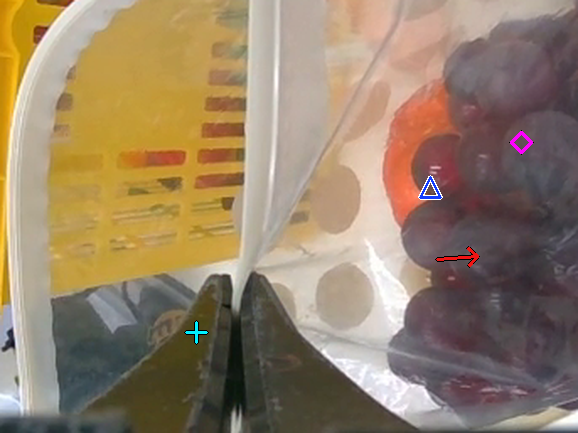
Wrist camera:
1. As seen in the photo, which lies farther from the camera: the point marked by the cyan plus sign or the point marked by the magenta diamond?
The point marked by the magenta diamond
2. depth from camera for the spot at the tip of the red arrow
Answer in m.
Approx. 0.222 m
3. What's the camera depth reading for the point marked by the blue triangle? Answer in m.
Approx. 0.226 m
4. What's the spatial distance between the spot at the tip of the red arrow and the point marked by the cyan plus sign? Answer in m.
Approx. 0.133 m
